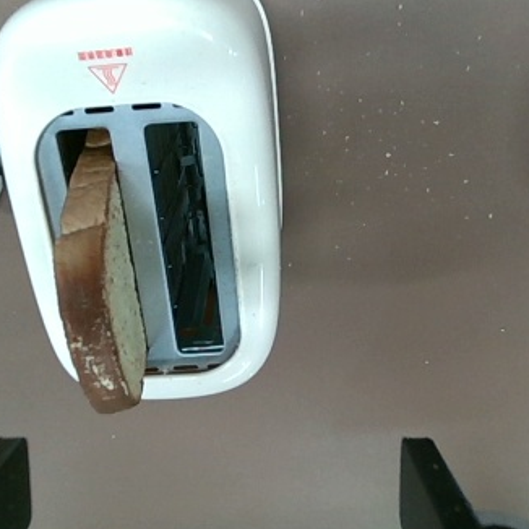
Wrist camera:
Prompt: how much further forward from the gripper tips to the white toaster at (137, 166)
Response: The white toaster at (137, 166): 14.3cm.

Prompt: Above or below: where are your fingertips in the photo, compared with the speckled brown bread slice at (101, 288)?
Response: The fingertips appear below the speckled brown bread slice at (101, 288) in the photo.

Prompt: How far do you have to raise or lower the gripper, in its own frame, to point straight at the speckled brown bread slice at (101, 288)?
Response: Move the gripper 2.5cm up.

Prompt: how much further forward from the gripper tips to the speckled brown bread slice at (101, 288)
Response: The speckled brown bread slice at (101, 288): 8.8cm.

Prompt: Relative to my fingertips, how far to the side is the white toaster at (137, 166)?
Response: It's 4.7cm to the left.

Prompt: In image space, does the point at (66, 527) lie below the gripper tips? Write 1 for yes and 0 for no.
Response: 1.

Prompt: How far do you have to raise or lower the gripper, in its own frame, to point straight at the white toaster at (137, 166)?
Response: Move the gripper 7.2cm up.

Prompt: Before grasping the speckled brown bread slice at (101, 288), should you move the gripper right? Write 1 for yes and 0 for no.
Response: 0

